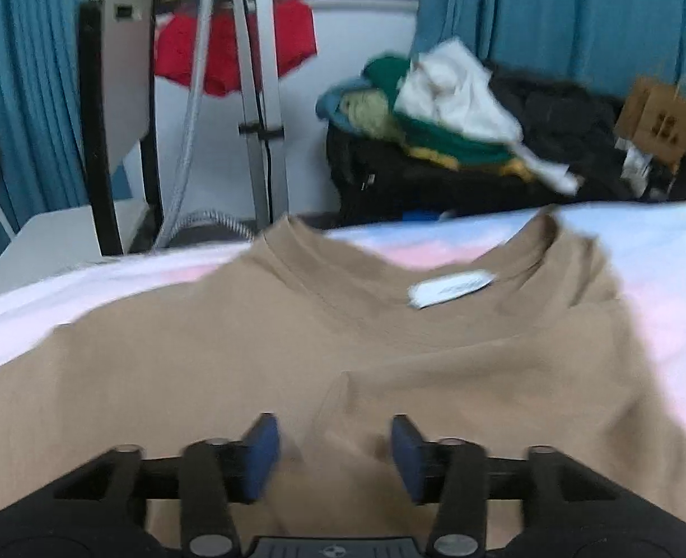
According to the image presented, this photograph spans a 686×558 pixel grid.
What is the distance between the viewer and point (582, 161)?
2.942ft

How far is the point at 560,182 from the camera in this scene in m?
0.863

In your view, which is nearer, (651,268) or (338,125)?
(651,268)

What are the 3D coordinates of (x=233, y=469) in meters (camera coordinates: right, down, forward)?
(-0.026, 0.045, 0.089)

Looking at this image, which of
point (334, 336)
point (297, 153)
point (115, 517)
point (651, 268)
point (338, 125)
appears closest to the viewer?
point (115, 517)

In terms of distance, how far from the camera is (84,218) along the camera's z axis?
0.889 m

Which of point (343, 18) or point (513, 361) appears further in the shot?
point (343, 18)

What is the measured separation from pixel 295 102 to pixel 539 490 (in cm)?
149.8

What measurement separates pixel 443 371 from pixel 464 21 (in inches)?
57.52

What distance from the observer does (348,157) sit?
1.089 m

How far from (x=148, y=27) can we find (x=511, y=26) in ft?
3.883

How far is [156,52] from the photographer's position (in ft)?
3.169

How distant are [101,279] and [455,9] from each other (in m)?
1.423

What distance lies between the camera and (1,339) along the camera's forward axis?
20.7 cm

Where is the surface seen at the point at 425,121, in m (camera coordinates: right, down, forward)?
(0.194, -0.378, 0.934)

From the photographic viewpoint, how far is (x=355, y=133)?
113.4 cm

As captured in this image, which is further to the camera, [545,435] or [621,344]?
[621,344]

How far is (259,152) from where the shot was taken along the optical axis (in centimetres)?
99.3

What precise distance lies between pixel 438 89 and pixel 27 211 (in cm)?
159.5

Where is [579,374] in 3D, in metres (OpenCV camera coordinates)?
(0.114, 0.043, 0.173)

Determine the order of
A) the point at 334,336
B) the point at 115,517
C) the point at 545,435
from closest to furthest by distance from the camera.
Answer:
the point at 115,517 < the point at 545,435 < the point at 334,336

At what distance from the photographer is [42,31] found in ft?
3.458
